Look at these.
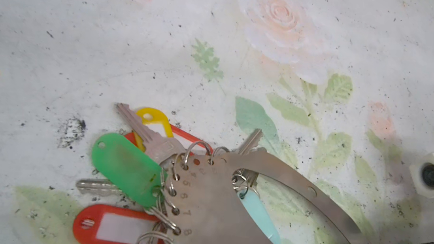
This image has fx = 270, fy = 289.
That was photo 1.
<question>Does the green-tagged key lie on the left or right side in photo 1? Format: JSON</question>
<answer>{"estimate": "left"}</answer>
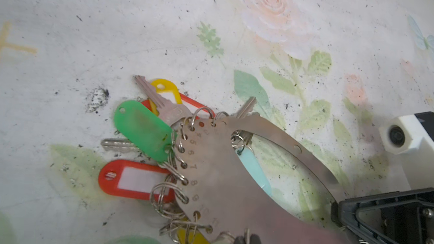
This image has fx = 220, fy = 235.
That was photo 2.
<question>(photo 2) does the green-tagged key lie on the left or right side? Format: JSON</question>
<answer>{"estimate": "left"}</answer>
